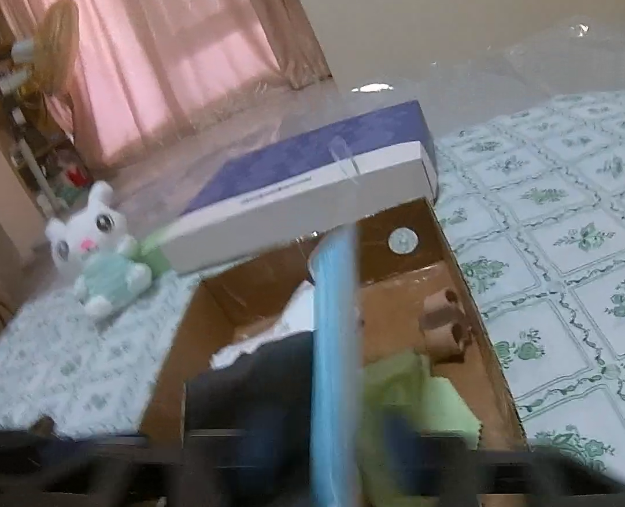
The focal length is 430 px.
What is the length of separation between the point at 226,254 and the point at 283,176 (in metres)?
0.124

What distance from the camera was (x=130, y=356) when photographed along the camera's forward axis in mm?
458

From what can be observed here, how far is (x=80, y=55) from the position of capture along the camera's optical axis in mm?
1857

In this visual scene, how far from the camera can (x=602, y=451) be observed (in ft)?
0.559

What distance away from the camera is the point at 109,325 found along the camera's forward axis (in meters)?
0.550

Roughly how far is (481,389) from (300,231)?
30.6 cm

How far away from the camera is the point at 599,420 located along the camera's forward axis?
18.6 centimetres

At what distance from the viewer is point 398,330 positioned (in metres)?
0.319

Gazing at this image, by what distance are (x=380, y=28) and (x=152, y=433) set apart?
124.8 centimetres

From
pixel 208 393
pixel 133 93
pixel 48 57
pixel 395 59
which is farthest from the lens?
pixel 133 93

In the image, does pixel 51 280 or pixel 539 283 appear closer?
pixel 539 283

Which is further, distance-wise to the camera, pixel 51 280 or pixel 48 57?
pixel 48 57

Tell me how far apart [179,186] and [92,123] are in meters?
1.387

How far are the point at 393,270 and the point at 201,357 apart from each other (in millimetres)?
179

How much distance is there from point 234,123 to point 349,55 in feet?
2.100

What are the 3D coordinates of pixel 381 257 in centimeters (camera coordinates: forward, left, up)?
(37.0, -5.9, -0.3)

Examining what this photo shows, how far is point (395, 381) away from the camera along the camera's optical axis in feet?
0.754

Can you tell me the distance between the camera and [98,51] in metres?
1.856

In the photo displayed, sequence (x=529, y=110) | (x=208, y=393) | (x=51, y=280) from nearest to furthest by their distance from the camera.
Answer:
(x=208, y=393)
(x=529, y=110)
(x=51, y=280)

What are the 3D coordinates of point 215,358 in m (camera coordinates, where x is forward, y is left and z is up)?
(0.331, 0.077, -0.082)

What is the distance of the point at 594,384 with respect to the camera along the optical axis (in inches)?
8.08

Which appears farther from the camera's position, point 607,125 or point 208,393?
point 607,125

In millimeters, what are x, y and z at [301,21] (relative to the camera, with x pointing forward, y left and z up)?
(1730, 55, 1037)
